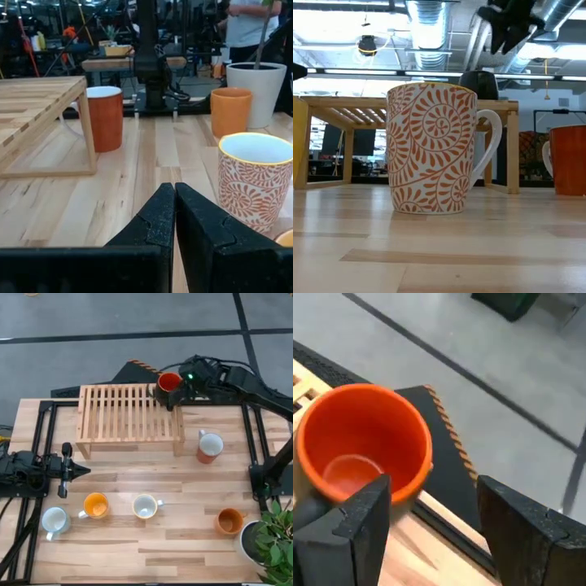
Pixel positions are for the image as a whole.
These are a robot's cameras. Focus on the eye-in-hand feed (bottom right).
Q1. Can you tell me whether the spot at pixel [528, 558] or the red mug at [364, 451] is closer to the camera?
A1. the spot at pixel [528, 558]

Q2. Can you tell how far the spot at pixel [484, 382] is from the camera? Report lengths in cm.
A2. 164 centimetres

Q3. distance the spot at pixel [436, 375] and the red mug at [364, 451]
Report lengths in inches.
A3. 55 inches

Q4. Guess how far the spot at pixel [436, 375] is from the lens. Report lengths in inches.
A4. 61 inches

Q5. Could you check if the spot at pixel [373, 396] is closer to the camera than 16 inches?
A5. yep

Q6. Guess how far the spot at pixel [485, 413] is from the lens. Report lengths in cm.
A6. 152 centimetres

